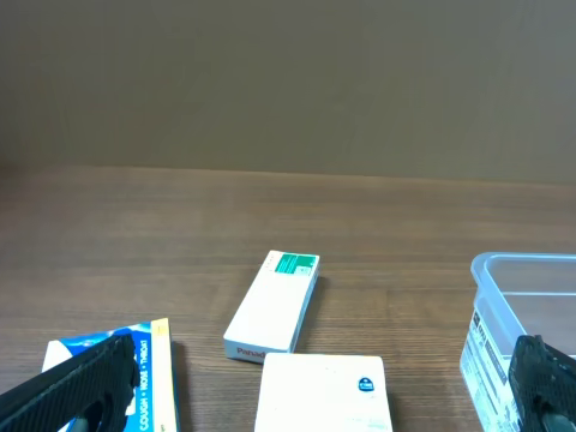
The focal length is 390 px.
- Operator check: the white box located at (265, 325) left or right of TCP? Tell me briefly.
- My answer: left.
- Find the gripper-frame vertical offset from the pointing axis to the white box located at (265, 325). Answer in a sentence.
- It's 13.5 centimetres down in the gripper's frame.
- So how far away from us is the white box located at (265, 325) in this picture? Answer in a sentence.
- It's roughly 30.1 centimetres from the lens.
